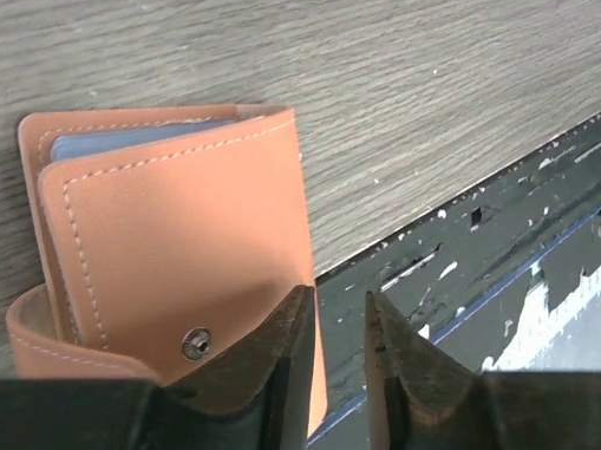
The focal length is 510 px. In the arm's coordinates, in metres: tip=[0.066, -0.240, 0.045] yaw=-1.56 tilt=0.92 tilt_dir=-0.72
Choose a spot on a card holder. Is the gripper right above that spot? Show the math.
Card holder: pixel (170, 217)
Where the gripper would land: (267, 270)
Error right in the picture ~ -0.045 m
Error up in the picture ~ 0.028 m
Picture right, in the arm's axes = (cos(yaw), sin(yaw)) = (cos(-1.56), sin(-1.56)) = (0.011, -1.000)
Picture up, in the arm's axes = (-sin(yaw), cos(yaw)) = (1.000, 0.011)
Move = error right * picture right + error up * picture up = -0.045 * (0.011, -1.000) + 0.028 * (1.000, 0.011) = (0.028, 0.045) m
Target = tip + move = (0.066, -0.240) + (0.028, 0.045) = (0.094, -0.195) m
Distance to move = sqrt(0.028**2 + 0.045**2) = 0.053 m
Lined up (within 0.02 m)? 0.053 >= 0.02, so no
